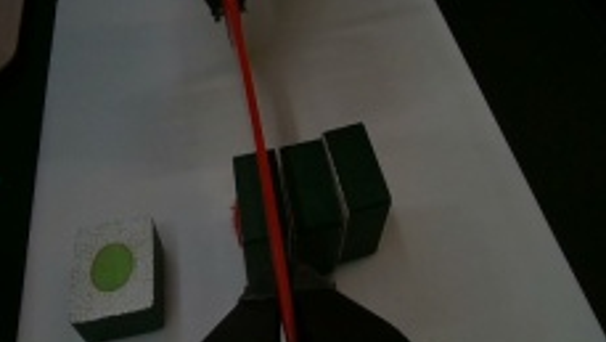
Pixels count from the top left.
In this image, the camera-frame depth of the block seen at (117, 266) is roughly 194 millimeters.
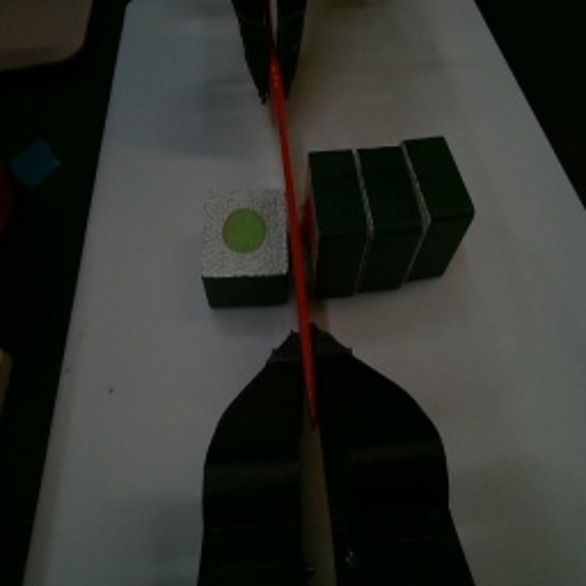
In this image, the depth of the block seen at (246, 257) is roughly 144 millimeters.
